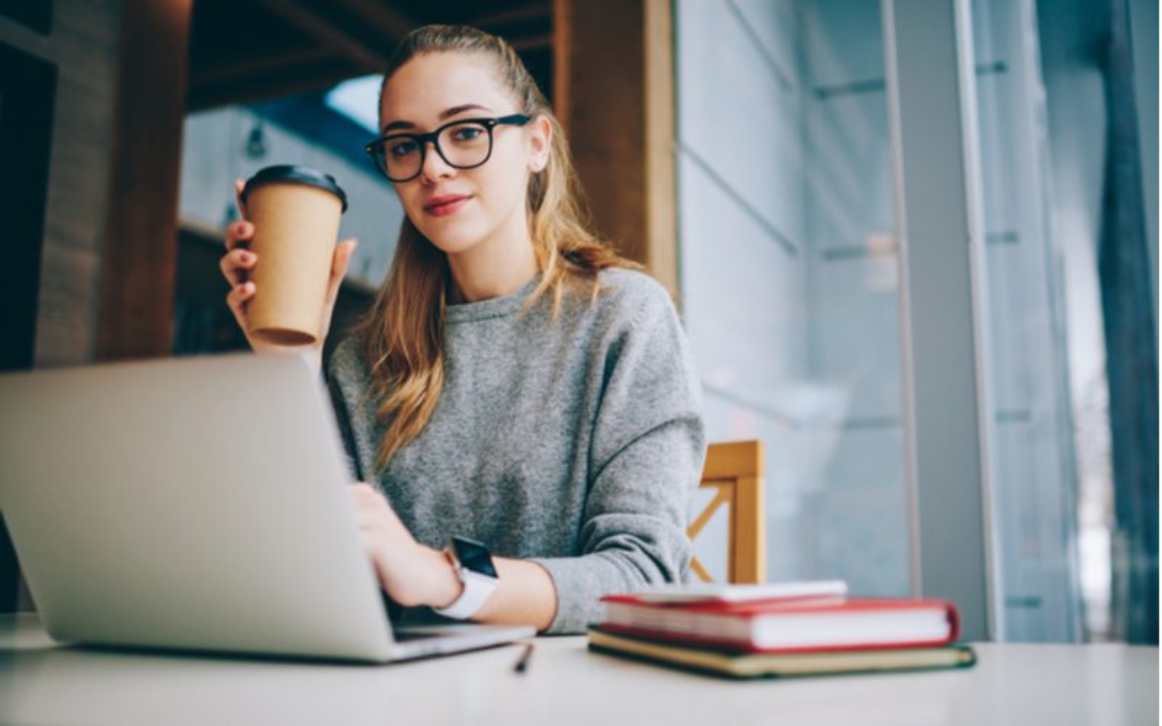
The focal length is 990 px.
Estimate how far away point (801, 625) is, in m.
0.588
